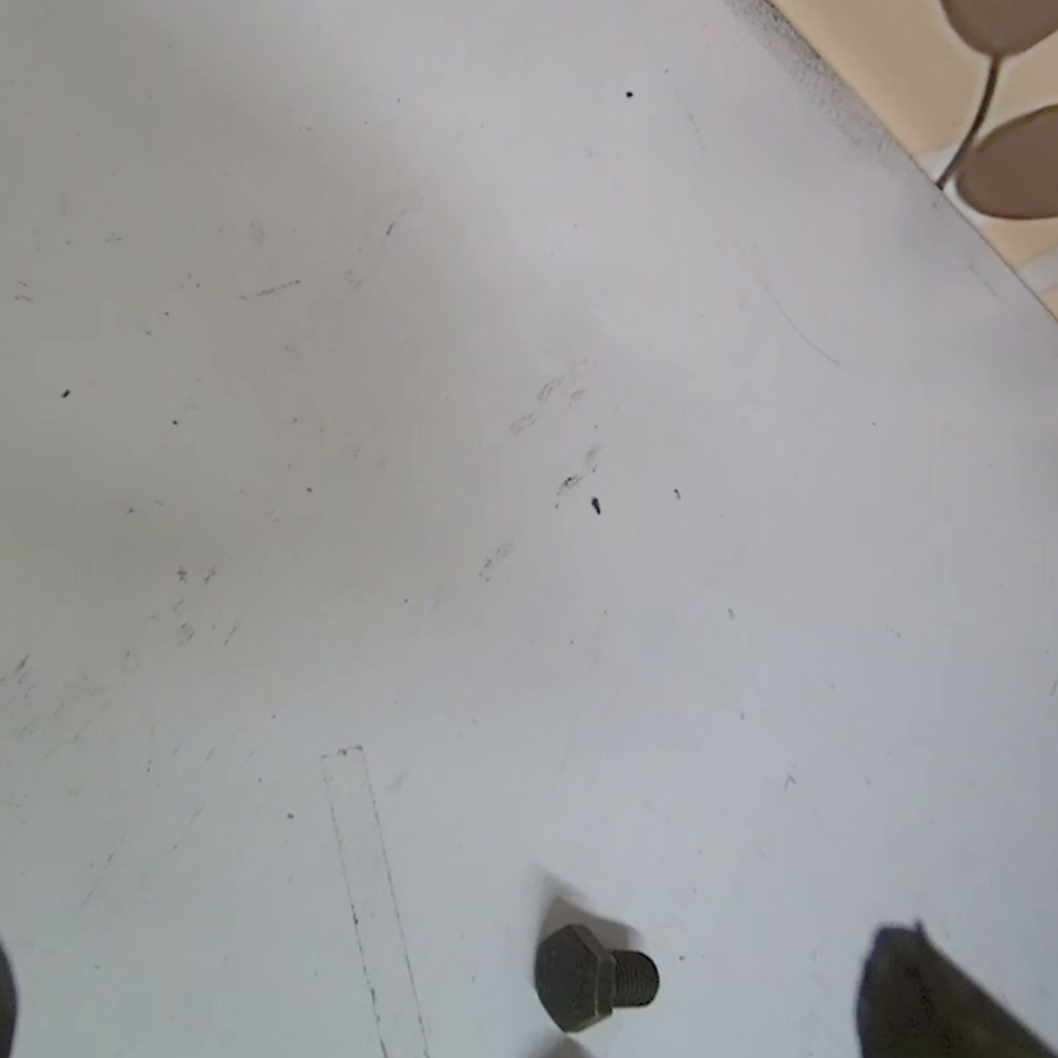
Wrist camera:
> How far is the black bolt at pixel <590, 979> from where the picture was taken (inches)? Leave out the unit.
8.9
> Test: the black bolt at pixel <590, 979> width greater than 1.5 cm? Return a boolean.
true
